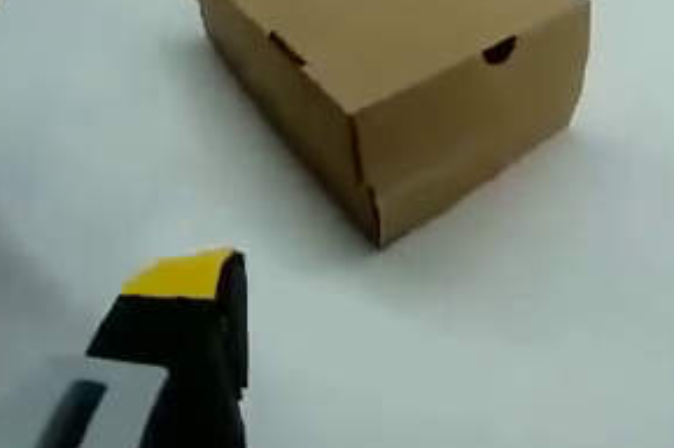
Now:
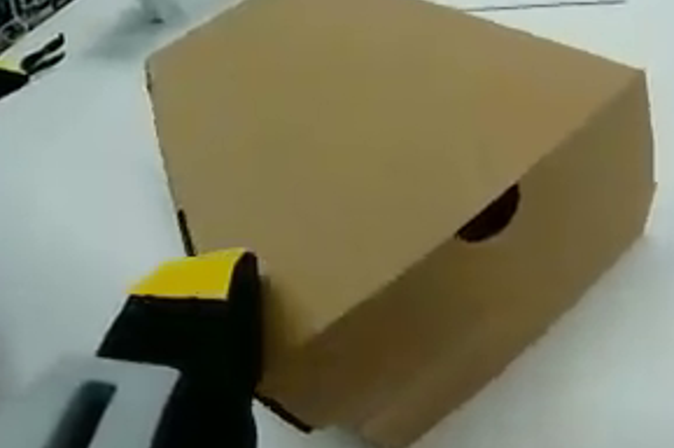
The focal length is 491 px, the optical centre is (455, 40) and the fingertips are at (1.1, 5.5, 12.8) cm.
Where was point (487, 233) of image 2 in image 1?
[496, 60]
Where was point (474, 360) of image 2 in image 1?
[450, 180]
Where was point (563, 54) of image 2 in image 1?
out of view
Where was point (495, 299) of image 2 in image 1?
[478, 125]
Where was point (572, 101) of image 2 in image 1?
[539, 4]
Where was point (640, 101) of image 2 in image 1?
[584, 22]
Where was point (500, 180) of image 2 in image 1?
[502, 35]
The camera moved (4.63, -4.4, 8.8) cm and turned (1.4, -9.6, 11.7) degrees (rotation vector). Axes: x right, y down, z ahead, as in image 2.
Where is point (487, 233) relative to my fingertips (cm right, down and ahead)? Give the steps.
Same point in image 1: (496, 60)
Lens distortion: small
With the camera's turn undone = (496, 60) rotated by (-1.4, 9.6, -11.7) degrees = (585, 55)
Shift in y = 55 − 233 = -178 px
Pixels from centre = 55 − 40 = 15 px
Depth = (focal length × move down − pixels from centre × move ahead) / shift = (491 × (-4.4) − 15 × 8.8) / (-178) = (-2160.4 − 132) / (-178) = -2292.4 / (-178) = 12.9 cm
Right of the camera ≈ 0.9 cm
Down from the camera ≈ 5.4 cm
From the fingertips = (right, down, depth) − fingertips = (0.9, 5.4, 12.9) − (1.1, 5.5, 12.8) = (-0.2, -0.1, 0.1) cm
Would closing now pinch that exact spot? yes
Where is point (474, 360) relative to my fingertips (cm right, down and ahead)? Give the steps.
Same point in image 1: (450, 180)
Lens distortion: too large to triangulate
Depth ≈ 14.4 cm
Right of the camera ≈ 0.7 cm
Down from the camera ≈ 11.1 cm
From the fingertips = (right, down, depth) − fingertips = (0.7, 11.1, 14.4) − (1.1, 5.5, 12.8) = (-0.4, 5.6, 1.6) cm
Would closing now pinch that exact spot? no
